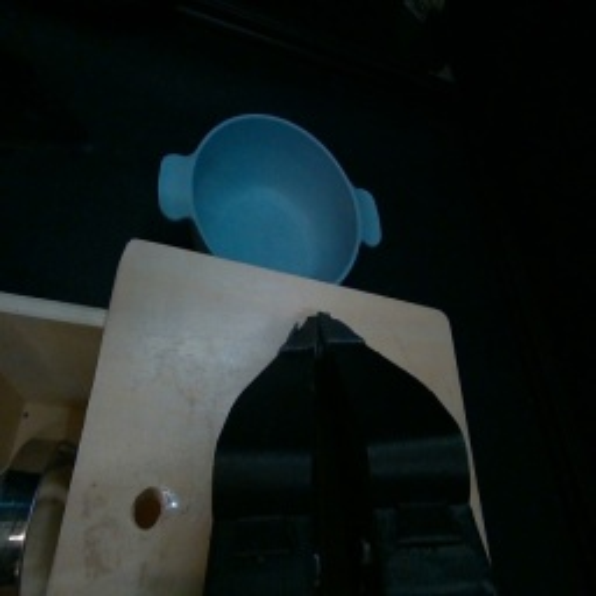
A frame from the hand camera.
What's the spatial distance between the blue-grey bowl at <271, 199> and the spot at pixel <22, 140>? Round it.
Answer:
18 cm.
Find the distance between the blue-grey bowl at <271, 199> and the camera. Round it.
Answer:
29 cm.
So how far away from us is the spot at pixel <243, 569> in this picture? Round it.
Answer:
7 cm.
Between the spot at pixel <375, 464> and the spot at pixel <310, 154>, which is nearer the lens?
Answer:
The spot at pixel <375, 464>.
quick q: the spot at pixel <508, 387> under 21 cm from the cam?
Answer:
No.
